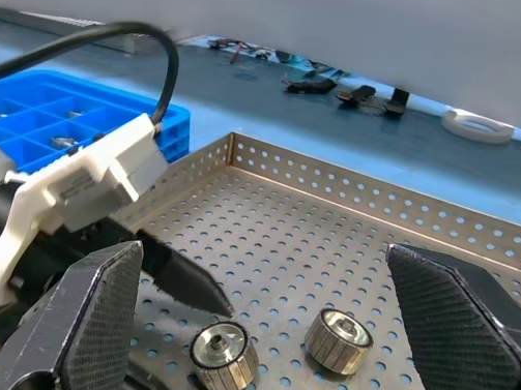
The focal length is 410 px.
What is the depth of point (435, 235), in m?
0.374
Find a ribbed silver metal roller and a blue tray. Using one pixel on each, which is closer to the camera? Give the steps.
Ribbed silver metal roller: at (223, 353), depth ≈ 22.4 cm
Blue tray: at (22, 110), depth ≈ 47.0 cm
Depths: 22.4 < 47.0
Closer to the camera: ribbed silver metal roller
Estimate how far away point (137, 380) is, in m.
0.176
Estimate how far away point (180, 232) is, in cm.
35.2
